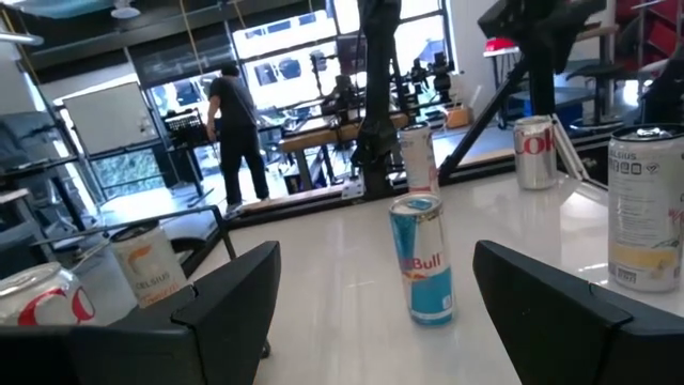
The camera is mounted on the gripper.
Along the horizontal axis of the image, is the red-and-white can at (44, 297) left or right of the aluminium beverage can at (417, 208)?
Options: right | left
left
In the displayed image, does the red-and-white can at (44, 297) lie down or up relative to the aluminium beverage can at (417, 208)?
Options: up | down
down
